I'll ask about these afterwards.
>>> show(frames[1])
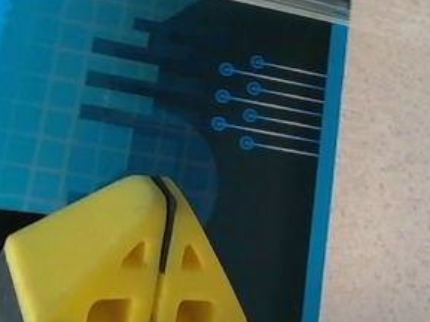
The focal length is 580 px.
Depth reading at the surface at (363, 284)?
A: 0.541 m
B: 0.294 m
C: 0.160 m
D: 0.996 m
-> A
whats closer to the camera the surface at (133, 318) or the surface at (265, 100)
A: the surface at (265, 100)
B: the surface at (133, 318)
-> B
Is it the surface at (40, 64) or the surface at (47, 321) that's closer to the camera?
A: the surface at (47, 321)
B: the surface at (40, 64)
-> A
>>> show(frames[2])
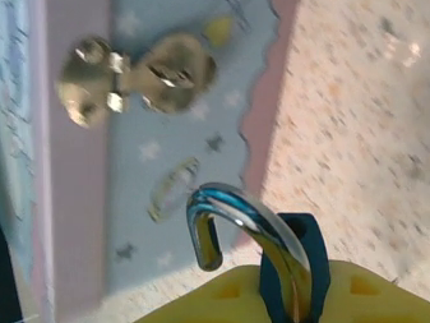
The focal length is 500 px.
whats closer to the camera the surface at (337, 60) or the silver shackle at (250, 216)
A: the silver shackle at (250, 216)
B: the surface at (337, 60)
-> A
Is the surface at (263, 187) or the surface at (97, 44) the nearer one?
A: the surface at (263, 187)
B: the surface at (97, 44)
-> B
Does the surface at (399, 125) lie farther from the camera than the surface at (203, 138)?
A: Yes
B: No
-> B
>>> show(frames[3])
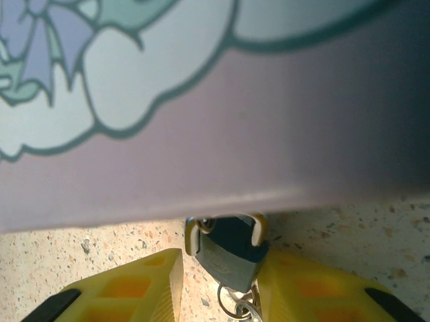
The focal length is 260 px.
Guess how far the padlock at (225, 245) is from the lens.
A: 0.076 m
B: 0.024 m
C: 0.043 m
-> A
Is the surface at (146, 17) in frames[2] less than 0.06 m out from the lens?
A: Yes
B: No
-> B
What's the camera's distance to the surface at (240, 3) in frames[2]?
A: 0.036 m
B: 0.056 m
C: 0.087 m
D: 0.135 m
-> D
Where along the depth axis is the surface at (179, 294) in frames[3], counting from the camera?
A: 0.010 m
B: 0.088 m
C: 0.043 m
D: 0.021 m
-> B
